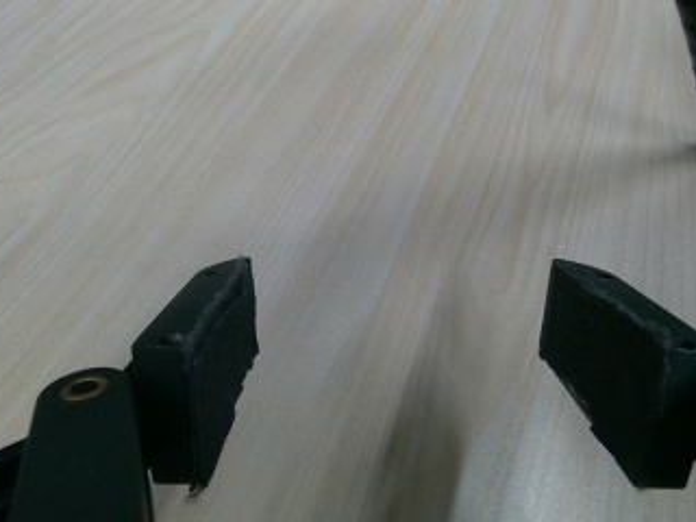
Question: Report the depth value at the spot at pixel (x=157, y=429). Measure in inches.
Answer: 2.8

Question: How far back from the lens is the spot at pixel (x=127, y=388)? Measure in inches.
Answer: 2.6

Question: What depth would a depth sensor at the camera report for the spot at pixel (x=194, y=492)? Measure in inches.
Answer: 4.7

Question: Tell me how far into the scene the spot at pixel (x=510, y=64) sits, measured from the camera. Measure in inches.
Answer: 9.0

